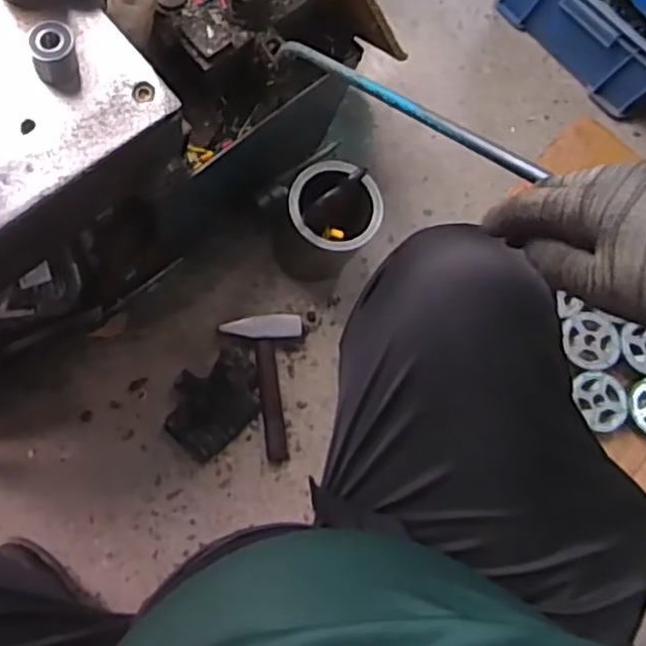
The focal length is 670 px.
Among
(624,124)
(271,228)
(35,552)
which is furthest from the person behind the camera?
(624,124)

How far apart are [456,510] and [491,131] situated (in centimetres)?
78.7

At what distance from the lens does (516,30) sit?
1189mm

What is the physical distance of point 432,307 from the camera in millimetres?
529

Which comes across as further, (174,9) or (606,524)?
(174,9)

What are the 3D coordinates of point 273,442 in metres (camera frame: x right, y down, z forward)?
(-0.074, 0.159, 0.961)

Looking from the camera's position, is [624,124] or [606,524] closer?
[606,524]

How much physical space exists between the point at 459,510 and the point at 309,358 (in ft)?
1.525

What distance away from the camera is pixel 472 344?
533 mm

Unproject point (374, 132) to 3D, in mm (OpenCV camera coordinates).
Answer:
(81, -311, 1083)

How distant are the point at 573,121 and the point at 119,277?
2.570 ft

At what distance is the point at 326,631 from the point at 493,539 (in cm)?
18.8

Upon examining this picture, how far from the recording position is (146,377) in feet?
3.065

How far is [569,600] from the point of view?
1.817 ft

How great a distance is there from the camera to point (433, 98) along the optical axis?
1.159 meters

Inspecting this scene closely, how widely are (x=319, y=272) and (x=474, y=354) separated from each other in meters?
0.512

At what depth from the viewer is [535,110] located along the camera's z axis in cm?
116.4

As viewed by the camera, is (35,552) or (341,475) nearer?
(341,475)

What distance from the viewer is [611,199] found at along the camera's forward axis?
14.57 inches

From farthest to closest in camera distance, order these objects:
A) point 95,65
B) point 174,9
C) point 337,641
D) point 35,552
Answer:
point 35,552 > point 174,9 > point 95,65 > point 337,641

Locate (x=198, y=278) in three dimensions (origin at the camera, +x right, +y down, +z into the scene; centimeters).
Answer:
(-18.7, -6.6, 97.9)

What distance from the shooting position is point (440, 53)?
3.776 ft

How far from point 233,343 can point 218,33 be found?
17.67 inches
